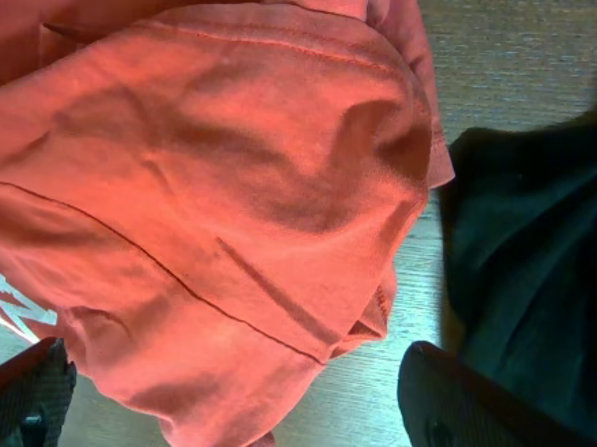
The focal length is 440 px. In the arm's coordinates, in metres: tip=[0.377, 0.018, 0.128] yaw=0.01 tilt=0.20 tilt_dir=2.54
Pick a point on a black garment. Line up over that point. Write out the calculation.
Black garment: pixel (558, 201)
Spot straight below the gripper: (281, 187)
Gap right in the picture: about 0.118 m
Gap up in the picture: about 0.006 m (as if seen from straight overhead; perspective puts the point's pixel below the landing spot)
Picture right, in the arm's axes = (cos(yaw), sin(yaw)) = (cos(0.01), sin(0.01)) = (1.000, 0.010)
Picture up, in the arm's axes = (-sin(yaw), cos(yaw)) = (-0.010, 1.000)
Move = gap right * picture right + gap up * picture up = 0.118 * (1.000, 0.010) + 0.006 * (-0.010, 1.000) = (0.118, 0.007) m
Target = tip + move = (0.377, 0.018) + (0.118, 0.007) = (0.495, 0.025) m
Length of the move = sqrt(0.118^2 + 0.007^2) = 0.118 m
Already lined up (within 0.02 m)? 0.118 >= 0.02, so no
